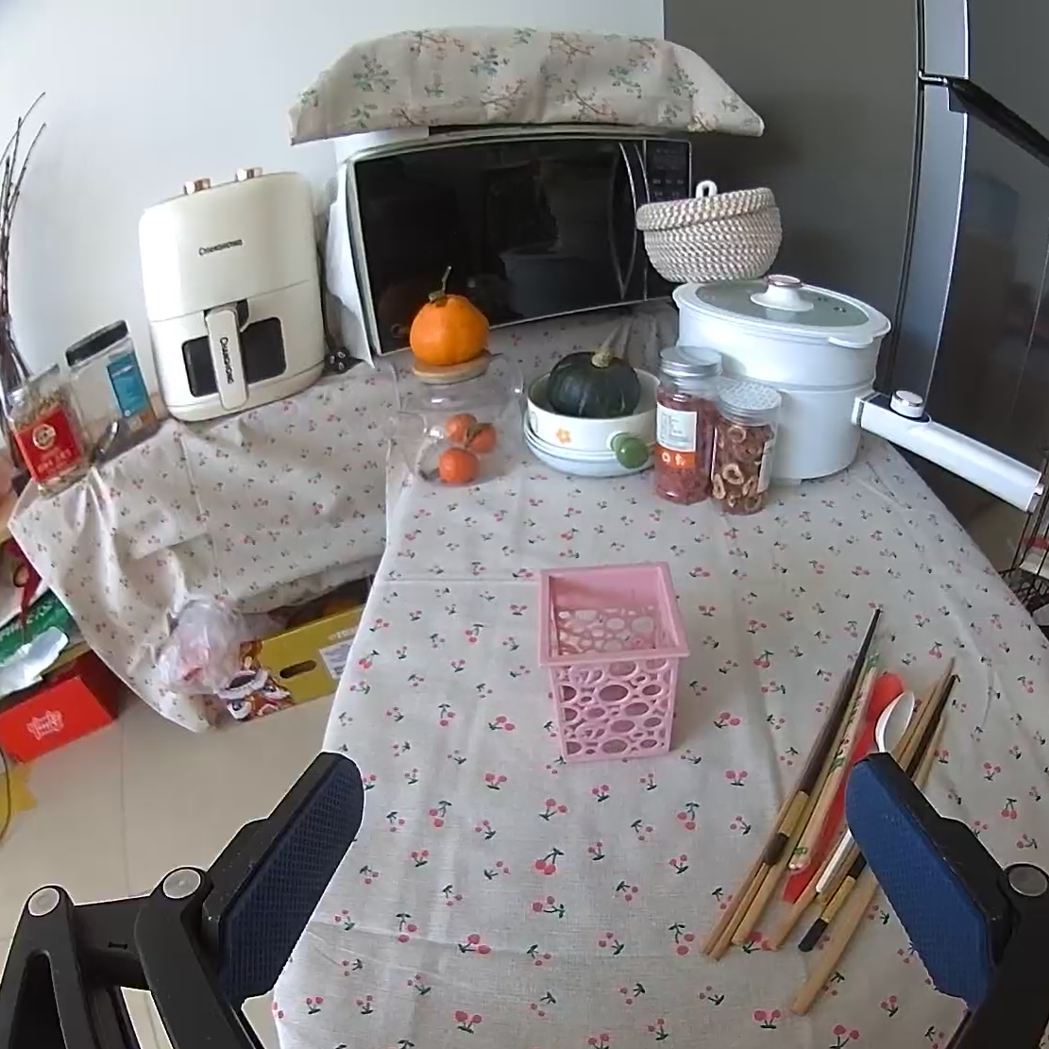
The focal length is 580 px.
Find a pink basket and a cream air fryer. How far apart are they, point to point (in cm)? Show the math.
Pink basket: pixel (612, 625), depth ~ 37.7 cm
Cream air fryer: pixel (228, 255), depth ~ 47.2 cm
Gap across the image ~ 59.5 cm
Depth gap = 47.2 - 37.7 = 9.5 cm
Distance = sqrt(gap across the image**2 + depth gap**2) = sqrt(59.5**2 + 9.5**2) = 60.3 cm
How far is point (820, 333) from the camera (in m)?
0.474
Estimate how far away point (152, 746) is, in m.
0.684
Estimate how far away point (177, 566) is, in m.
0.596
